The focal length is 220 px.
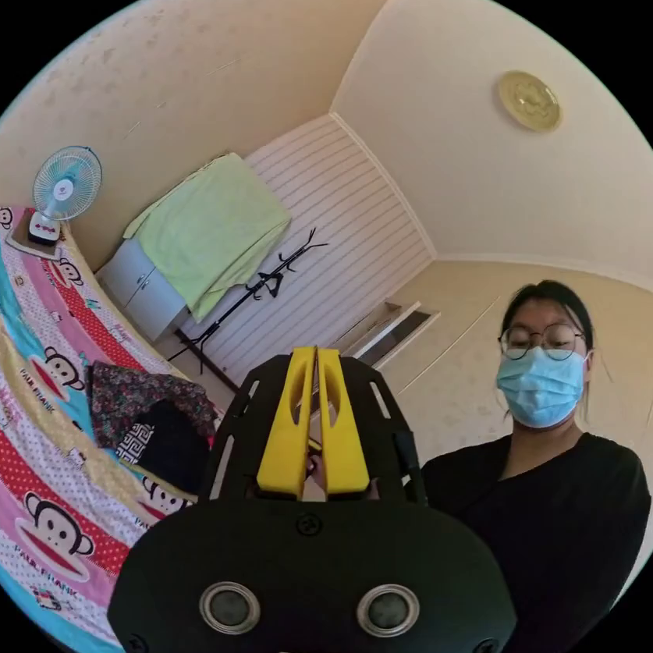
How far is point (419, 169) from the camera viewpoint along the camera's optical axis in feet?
5.12

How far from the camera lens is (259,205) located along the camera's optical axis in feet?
4.86

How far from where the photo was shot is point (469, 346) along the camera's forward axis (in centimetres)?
107.6

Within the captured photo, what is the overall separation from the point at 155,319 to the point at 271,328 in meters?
0.98

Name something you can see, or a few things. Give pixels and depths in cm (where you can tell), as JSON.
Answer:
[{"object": "round ceiling fitting", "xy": [529, 101]}, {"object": "black shirt", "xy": [172, 447], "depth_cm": 46.9}, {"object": "bed", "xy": [12, 408]}]

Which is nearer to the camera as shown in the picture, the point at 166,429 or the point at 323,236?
the point at 166,429

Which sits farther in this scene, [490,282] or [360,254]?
[360,254]

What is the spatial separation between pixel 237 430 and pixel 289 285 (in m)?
1.90

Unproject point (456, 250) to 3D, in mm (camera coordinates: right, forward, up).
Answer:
(1215, 1817, 734)

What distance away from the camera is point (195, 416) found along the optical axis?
630mm

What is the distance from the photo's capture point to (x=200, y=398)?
720 millimetres

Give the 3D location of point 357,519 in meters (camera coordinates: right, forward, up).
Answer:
(0.009, 0.042, -0.049)

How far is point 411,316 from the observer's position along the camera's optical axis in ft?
5.48

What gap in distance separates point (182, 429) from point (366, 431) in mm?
709

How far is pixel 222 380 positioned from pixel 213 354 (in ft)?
0.84

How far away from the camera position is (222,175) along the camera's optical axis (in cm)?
134.4

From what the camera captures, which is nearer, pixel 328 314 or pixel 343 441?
pixel 343 441

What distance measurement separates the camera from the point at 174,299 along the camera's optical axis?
1335 mm
